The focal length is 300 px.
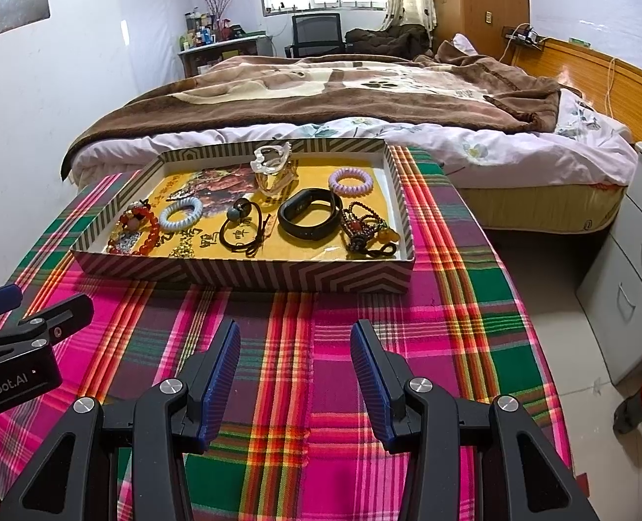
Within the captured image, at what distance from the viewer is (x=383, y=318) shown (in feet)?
0.693

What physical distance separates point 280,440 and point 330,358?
0.204 ft

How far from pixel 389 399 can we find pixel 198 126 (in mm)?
795

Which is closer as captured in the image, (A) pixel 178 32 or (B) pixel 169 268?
(B) pixel 169 268

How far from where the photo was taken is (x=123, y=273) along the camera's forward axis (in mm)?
241

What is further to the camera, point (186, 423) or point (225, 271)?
point (225, 271)

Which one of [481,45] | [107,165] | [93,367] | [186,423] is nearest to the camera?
[186,423]

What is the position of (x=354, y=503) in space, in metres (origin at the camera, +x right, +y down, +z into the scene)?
(0.021, 0.128, 0.121)

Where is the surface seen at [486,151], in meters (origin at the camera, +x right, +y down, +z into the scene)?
(0.392, -0.248, 0.600)

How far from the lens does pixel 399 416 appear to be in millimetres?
71

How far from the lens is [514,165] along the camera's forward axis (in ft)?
1.933

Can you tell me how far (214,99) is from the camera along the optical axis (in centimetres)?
85.4

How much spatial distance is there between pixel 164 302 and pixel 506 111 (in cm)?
110.9

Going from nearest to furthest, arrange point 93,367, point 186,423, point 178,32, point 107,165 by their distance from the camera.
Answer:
1. point 186,423
2. point 93,367
3. point 107,165
4. point 178,32

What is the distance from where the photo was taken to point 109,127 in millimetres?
675

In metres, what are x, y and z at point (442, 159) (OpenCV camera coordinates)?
(0.271, -0.217, 0.602)

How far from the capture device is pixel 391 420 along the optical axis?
0.070 meters

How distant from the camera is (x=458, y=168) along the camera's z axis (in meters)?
0.606

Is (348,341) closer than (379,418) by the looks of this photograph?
No

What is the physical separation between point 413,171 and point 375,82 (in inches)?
34.55

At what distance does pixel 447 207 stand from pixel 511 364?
18.8cm

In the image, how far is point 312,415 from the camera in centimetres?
16.2

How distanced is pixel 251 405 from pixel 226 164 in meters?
0.339
